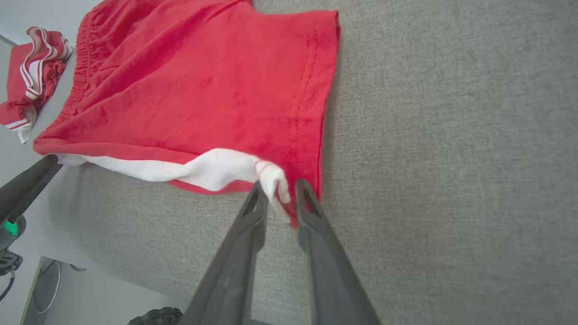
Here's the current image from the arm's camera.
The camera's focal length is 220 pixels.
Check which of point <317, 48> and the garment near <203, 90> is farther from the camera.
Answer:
The garment near <203, 90>.
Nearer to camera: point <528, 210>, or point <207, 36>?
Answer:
Point <528, 210>.
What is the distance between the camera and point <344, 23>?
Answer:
Around 0.138 m.
